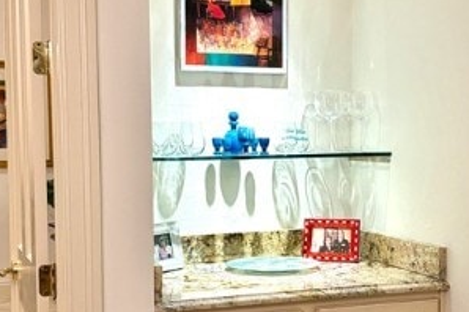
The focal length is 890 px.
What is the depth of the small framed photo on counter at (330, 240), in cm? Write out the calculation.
Endpoints: (302, 240), (360, 240)
Actual span ≈ 20.4 cm
Span in the image = 360 - 302 = 58 px
Depth = focal length * actual span / span in the image = 890 * 20.4 / 58 = 313.0 cm
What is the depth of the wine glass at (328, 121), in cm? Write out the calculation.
Endpoints: (327, 90), (327, 151)
Actual span ≈ 21.7 cm
Span in the image = 151 - 90 = 61 px
Depth = focal length * actual span / span in the image = 890 * 21.7 / 61 = 316.6 cm
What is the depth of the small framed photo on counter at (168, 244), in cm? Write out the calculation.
Endpoints: (165, 222), (170, 272)
Actual span ≈ 16.3 cm
Span in the image = sqrt((170 - 165)^2 + (272 - 222)^2) = 50 px
Depth = focal length * actual span / span in the image = 890 * 16.3 / 50 = 290.1 cm
